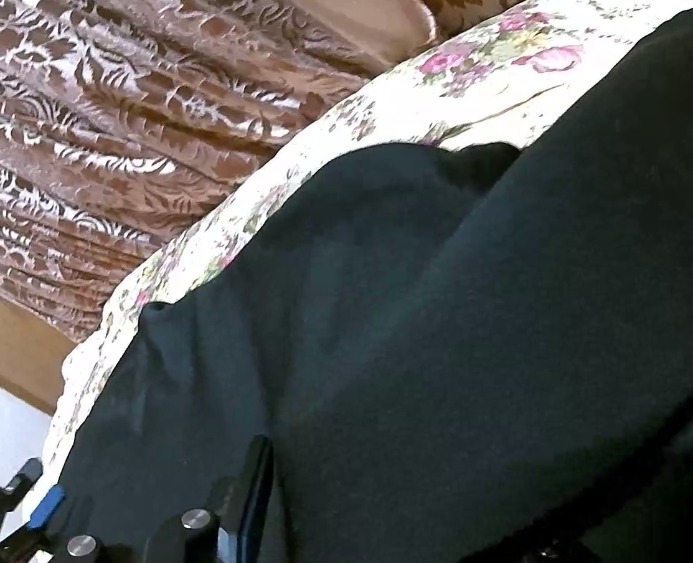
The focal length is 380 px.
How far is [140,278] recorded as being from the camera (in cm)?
71.2

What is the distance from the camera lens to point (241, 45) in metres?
0.414

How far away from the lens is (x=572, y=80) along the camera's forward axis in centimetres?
20.3

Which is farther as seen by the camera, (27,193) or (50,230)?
(50,230)

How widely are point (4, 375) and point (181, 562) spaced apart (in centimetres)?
197.4

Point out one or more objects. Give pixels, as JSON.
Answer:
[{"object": "pants", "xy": [448, 314]}]

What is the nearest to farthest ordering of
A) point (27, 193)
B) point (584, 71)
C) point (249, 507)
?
point (249, 507)
point (584, 71)
point (27, 193)

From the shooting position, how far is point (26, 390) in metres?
1.303

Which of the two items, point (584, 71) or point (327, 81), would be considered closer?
point (584, 71)

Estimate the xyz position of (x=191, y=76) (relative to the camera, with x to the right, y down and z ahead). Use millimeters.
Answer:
(-214, -309, 470)

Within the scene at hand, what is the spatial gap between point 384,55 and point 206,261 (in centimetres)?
35.2

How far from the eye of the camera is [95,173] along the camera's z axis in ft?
1.772

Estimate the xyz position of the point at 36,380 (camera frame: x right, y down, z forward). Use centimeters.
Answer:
(-139.7, 39.0, 126.6)

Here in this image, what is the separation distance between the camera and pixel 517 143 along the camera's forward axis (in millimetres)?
202

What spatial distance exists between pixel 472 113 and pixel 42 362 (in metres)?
1.668

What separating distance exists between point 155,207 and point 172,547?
69.7cm

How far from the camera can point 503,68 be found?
267 mm

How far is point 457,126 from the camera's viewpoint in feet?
0.835
